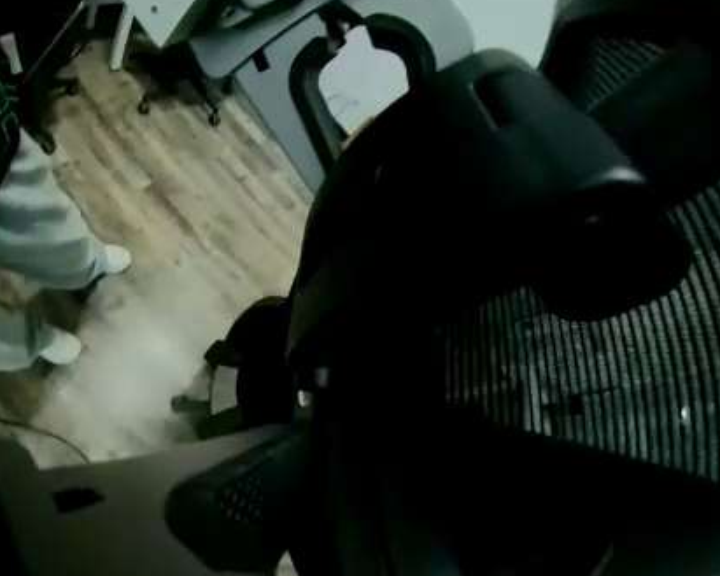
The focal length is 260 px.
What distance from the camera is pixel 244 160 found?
1475 millimetres

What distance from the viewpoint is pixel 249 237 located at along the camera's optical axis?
1.31 meters

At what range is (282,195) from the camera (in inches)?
62.27

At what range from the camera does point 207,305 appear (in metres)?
1.05

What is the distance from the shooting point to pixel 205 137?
1.34 meters

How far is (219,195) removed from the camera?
127.8 centimetres

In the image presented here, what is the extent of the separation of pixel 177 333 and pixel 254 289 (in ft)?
1.32

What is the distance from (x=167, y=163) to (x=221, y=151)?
1.148 feet

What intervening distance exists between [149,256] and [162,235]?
4.56 inches

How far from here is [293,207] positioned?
160.8 cm

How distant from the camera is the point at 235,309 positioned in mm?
1131

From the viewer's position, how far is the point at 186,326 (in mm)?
957

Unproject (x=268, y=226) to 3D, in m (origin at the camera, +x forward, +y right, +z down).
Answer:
(1.422, -0.503, -0.339)

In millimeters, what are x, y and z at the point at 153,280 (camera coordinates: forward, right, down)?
(920, -819, -35)

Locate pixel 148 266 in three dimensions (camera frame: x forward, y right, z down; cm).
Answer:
(92.1, -84.8, -9.1)
